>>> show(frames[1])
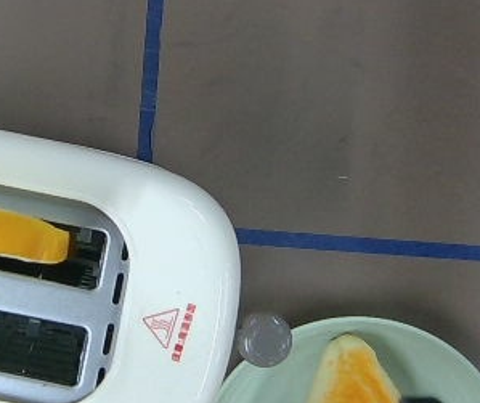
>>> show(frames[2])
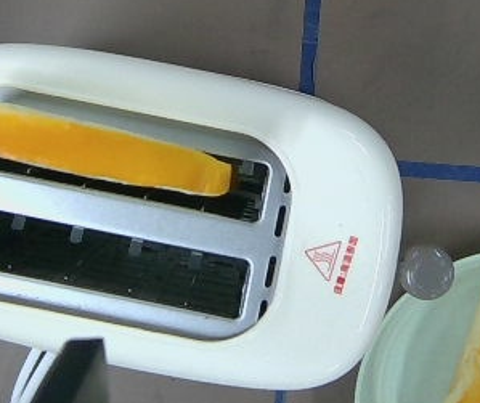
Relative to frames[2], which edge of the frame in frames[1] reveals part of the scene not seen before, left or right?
right

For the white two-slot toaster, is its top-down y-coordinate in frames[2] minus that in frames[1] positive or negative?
negative

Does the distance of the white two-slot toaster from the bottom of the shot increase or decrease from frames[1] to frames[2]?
increase

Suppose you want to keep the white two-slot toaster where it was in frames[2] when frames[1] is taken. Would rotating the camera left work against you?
no

